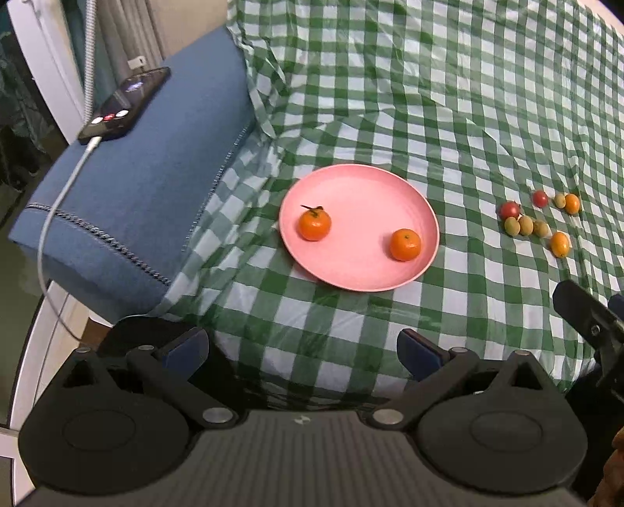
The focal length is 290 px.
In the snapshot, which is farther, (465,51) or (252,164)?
(465,51)

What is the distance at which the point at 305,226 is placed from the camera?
0.339m

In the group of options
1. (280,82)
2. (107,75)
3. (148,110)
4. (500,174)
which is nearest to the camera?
(148,110)

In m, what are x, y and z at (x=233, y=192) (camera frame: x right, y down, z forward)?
(-0.087, -0.084, 0.349)

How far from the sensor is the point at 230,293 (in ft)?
1.005

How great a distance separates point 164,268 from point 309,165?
271 millimetres

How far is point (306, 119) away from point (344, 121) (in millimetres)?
73

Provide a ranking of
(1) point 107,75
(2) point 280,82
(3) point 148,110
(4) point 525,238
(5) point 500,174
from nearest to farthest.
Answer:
(3) point 148,110 < (4) point 525,238 < (5) point 500,174 < (2) point 280,82 < (1) point 107,75

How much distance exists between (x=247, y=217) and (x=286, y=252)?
6.8 centimetres

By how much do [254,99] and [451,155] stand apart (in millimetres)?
349

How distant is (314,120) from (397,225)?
0.877 ft

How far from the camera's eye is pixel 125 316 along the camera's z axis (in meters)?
0.250

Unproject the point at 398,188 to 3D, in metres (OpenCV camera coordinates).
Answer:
(0.132, -0.098, 0.379)

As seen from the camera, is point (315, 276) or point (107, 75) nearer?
point (315, 276)

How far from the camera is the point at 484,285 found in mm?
314

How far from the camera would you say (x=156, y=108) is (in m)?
0.277

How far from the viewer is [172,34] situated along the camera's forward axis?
697 mm

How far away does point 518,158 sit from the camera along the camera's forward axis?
0.441 metres

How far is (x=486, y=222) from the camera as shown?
36.8 cm

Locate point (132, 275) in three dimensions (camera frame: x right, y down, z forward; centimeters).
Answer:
(-15.2, 1.4, 22.5)

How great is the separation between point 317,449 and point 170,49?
115.7 centimetres

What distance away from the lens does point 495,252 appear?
33.9cm

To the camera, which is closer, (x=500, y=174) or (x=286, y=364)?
(x=286, y=364)
